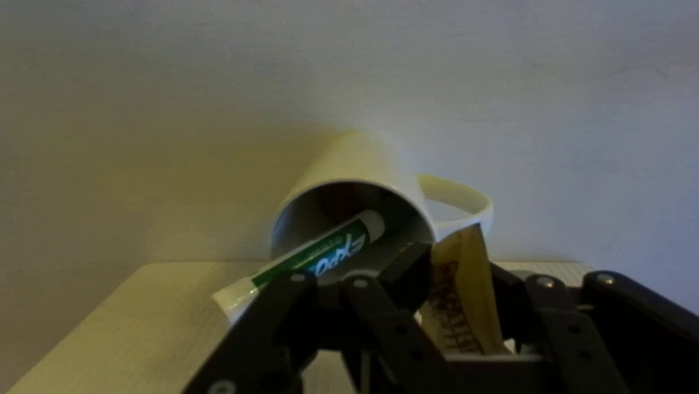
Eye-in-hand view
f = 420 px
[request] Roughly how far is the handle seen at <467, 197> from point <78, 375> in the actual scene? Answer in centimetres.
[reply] 23.9
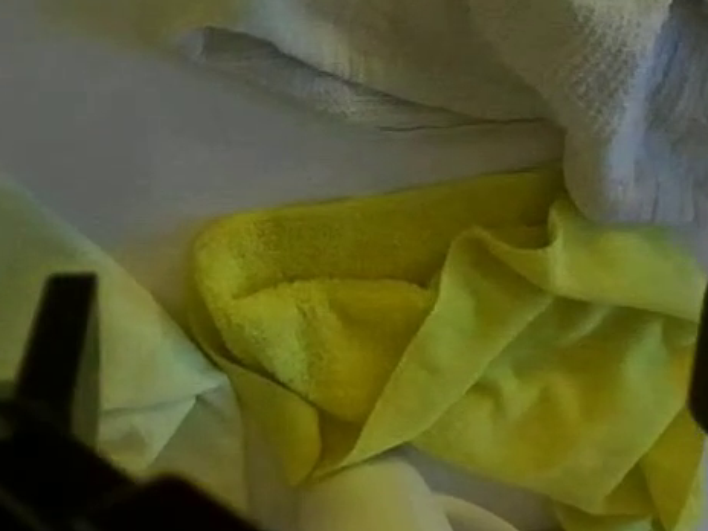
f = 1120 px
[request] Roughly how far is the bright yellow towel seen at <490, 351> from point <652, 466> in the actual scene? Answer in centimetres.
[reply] 10.8
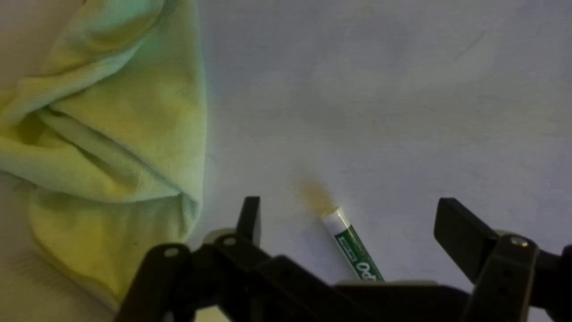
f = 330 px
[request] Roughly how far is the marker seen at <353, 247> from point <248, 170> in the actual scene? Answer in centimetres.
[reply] 10.5
